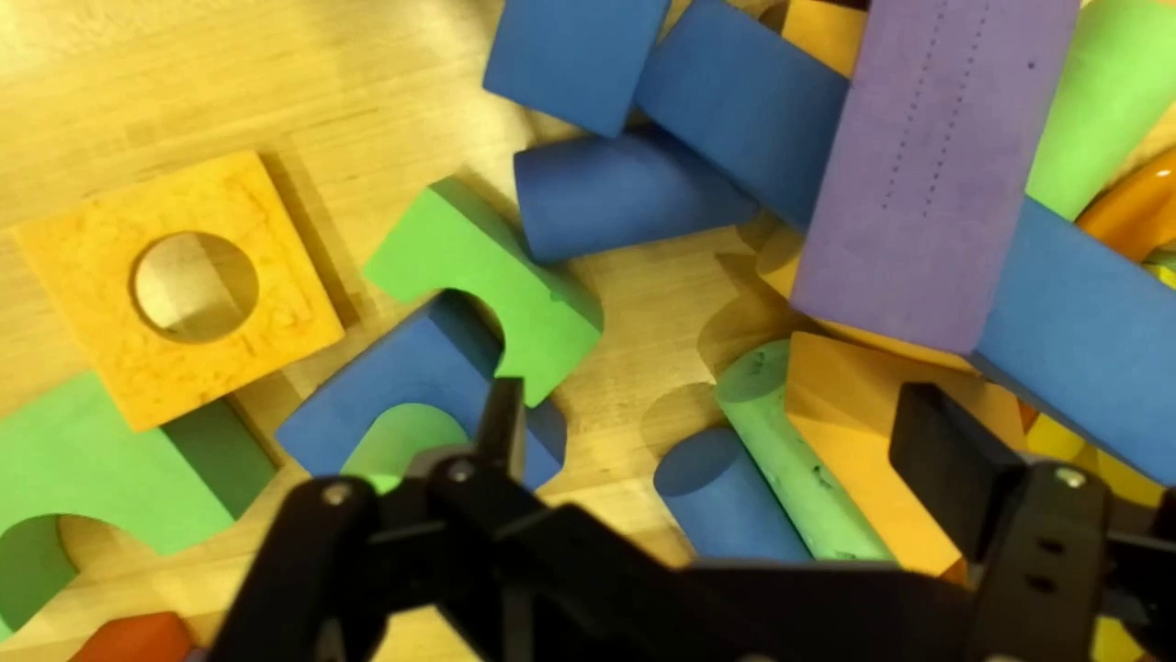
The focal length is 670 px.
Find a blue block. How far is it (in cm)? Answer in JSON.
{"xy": [573, 44], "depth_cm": 16.4}
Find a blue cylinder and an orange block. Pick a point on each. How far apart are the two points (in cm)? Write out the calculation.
Blue cylinder: pixel (708, 479), depth ≈ 24.5 cm
Orange block: pixel (165, 375), depth ≈ 23.2 cm
Offset in the image plane ≈ 19.3 cm
Depth offset = 24.5 − 23.2 = 1.3 cm
Straight-line distance = √(offset in the image plane² + depth offset²) = √(19.3² + 1.3²) = 19.3 cm
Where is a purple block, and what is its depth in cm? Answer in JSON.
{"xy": [961, 58], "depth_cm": 13.3}
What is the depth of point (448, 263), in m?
0.224
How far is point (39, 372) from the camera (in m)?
0.284
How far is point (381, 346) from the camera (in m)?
0.238
